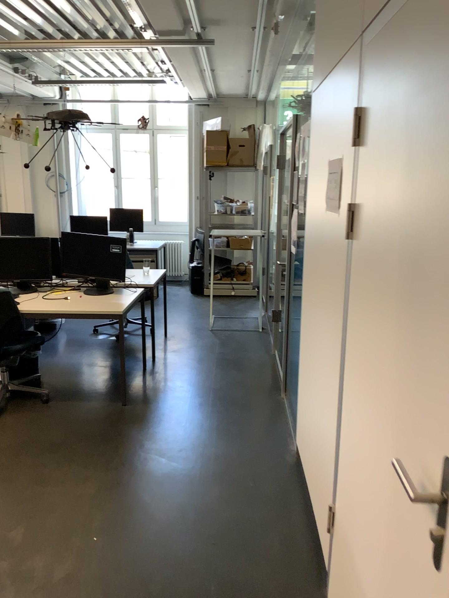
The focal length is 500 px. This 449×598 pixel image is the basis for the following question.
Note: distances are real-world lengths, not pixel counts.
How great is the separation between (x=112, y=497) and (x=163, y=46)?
389 centimetres

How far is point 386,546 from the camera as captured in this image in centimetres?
125

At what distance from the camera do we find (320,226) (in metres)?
2.32

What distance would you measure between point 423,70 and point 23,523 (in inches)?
97.3

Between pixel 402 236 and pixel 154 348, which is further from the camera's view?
pixel 154 348

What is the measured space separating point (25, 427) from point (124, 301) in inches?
44.5

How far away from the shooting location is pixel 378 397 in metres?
1.33

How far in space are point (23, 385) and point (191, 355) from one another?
1.57 m

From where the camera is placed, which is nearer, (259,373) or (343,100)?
(343,100)

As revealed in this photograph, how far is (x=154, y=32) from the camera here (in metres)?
4.19

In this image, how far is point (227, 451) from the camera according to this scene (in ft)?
10.1

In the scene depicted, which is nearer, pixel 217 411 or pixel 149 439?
pixel 149 439

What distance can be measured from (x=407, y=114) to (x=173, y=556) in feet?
6.55

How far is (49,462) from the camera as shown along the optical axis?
2891 mm

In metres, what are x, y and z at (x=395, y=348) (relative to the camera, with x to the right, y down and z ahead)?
(0.42, 0.13, 1.20)

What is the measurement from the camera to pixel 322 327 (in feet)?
7.26

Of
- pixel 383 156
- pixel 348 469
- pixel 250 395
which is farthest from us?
pixel 250 395

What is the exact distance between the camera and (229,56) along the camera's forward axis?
15.8ft

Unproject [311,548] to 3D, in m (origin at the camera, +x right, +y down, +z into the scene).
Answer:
(0.40, 1.16, 2.25)

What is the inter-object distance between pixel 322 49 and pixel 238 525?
7.58 ft

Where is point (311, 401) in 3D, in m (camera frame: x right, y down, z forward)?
(0.44, 0.56, 2.52)

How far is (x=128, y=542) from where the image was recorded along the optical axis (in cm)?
228

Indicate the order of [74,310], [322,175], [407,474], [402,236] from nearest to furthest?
[407,474]
[402,236]
[322,175]
[74,310]
